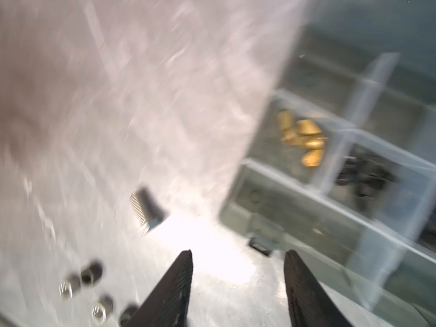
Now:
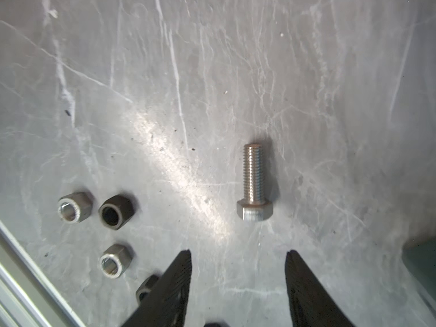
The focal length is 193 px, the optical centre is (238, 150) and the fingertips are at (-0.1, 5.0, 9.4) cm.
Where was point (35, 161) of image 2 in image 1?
[42, 272]
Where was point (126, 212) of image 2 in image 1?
[95, 271]
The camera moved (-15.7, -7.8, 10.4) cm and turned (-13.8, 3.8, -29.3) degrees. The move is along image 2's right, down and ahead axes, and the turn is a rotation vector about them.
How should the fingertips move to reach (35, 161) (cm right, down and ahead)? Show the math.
Same point in image 1: (42, 272)
Lens distortion: small, but non-square pixels can throw off triangulation
Depth ≈ 18.5 cm
Right of the camera = (x - centre x) × depth / focal length = (35 - 238) × 18.5 / 193 = -19.5 cm
Down from the camera = (y - centre y) × depth / focal length = (161 - 150) × 18.5 / 193 = 1.1 cm
Offset = (right, down, depth) - fingertips = (-19.5, 1.1, 18.5) - (-0.1, 5.0, 9.4) = (-19.4, -3.9, 9.1) cm
Between the fingers? no
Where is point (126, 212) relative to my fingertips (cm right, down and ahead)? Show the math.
Same point in image 1: (95, 271)
Lens distortion: small, but non-square pixels can throw off triangulation
Depth ≈ 16.8 cm
Right of the camera ≈ -9.7 cm
Down from the camera ≈ 5.0 cm
Offset = (right, down, depth) - fingertips = (-9.7, 5.0, 16.8) - (-0.1, 5.0, 9.4) = (-9.6, 0.0, 7.4) cm
Between the fingers? no
